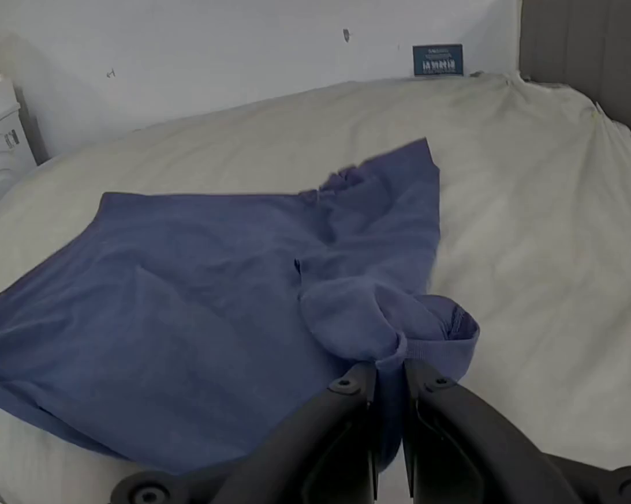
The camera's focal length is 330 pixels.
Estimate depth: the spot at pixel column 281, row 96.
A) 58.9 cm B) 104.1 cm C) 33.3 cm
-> B)
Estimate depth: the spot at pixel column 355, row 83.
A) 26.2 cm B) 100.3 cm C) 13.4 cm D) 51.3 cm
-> B)
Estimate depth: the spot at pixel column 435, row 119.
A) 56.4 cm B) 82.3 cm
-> A)
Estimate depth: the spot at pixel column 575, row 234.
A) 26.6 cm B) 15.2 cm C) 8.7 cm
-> A)
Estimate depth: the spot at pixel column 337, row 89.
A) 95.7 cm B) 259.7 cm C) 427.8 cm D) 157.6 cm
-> A)
